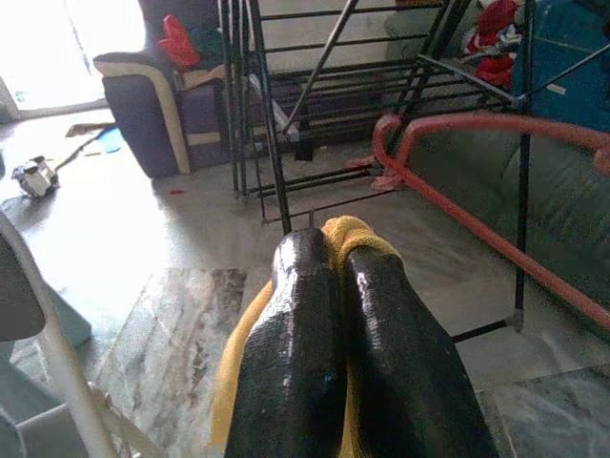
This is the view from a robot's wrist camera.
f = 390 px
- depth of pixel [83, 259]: 1.17 m
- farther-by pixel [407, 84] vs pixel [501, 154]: 0.20 m
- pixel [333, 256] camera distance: 0.09 m
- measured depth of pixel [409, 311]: 0.06 m
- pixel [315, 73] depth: 0.48 m
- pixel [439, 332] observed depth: 0.06 m
